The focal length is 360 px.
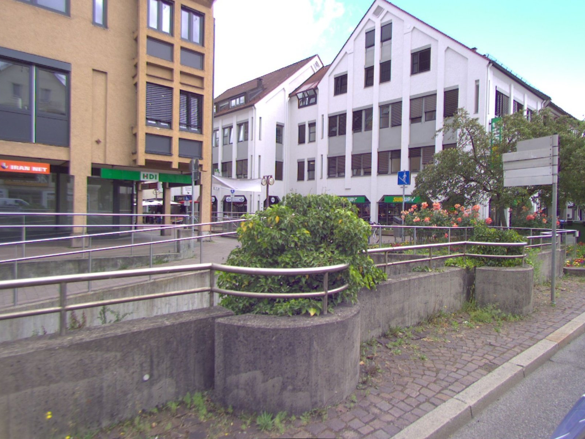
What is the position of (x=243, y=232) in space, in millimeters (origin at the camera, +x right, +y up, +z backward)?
(-446, -110, -3364)

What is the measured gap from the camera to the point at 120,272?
10529mm

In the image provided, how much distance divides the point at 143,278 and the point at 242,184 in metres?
16.8

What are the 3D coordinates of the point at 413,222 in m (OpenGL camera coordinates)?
(4.51, -0.12, -13.39)

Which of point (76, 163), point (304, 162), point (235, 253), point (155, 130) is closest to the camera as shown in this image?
point (235, 253)

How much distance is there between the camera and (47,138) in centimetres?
1261

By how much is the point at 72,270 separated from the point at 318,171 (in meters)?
23.2

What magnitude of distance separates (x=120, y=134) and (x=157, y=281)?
7.43 metres

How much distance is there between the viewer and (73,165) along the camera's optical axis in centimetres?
1296

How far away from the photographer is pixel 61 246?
1333 cm

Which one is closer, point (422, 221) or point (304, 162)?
point (422, 221)

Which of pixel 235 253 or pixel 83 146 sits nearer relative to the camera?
pixel 235 253

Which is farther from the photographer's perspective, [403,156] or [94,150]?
[403,156]

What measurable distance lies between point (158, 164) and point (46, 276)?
20.8 ft

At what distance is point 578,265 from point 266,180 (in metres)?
20.5

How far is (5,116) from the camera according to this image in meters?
11.9

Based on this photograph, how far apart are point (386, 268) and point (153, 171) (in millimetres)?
11226

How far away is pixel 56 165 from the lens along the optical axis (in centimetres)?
1475

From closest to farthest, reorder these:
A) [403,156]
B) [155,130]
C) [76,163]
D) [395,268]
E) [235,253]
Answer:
[235,253]
[395,268]
[76,163]
[155,130]
[403,156]

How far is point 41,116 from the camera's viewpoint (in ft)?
40.9

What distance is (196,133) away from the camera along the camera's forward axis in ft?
49.2

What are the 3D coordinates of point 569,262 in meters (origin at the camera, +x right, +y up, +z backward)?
(7.74, -1.14, -9.92)

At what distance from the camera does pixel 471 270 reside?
211 inches
